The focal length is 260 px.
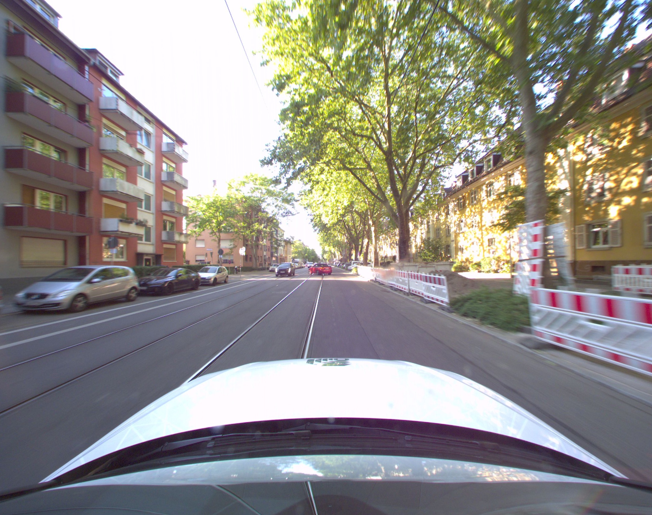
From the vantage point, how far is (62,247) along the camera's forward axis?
15.6 metres

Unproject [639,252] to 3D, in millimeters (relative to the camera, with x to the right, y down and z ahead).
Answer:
(17241, -237, 14473)

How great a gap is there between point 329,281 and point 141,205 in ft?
56.4

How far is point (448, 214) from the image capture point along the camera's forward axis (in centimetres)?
3855

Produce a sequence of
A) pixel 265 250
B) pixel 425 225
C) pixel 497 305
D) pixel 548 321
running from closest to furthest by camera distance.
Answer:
pixel 548 321 < pixel 497 305 < pixel 425 225 < pixel 265 250

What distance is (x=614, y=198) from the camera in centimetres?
1569

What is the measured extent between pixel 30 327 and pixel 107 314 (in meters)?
1.79

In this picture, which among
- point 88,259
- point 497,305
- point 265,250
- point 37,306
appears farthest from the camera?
point 265,250

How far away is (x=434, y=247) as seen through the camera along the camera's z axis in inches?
1435

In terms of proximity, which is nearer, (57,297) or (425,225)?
(57,297)

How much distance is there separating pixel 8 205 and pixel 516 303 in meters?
21.8

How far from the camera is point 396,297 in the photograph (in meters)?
12.0

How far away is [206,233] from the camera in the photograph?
4828 centimetres

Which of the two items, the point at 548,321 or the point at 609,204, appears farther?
the point at 609,204

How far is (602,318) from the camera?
3711mm

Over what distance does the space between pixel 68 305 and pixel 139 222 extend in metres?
12.5

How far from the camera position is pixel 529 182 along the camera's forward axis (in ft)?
24.8

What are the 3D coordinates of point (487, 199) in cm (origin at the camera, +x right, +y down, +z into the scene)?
(1717, -605, 2790)

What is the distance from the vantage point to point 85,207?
16.5 metres

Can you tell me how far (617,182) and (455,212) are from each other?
1936 cm

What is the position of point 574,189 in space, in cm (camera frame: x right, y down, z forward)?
(1713, -462, 1812)

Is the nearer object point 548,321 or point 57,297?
point 548,321

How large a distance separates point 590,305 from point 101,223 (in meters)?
23.6
